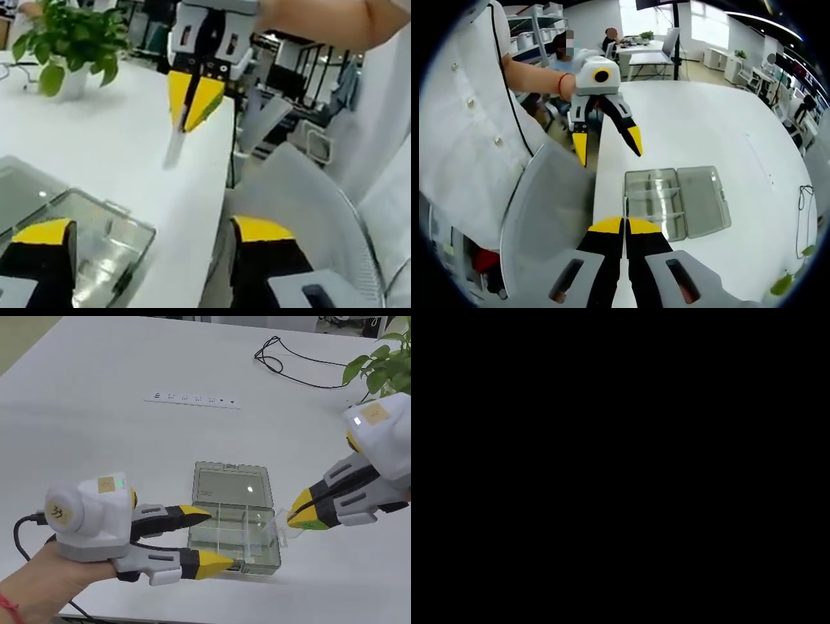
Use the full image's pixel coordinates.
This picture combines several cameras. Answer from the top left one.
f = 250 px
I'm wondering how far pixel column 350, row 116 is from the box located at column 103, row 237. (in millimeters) 2771
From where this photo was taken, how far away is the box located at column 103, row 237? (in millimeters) 274
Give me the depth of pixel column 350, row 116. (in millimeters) 2398
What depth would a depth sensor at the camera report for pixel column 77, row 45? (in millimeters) 542
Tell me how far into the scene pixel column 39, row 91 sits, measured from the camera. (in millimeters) 596
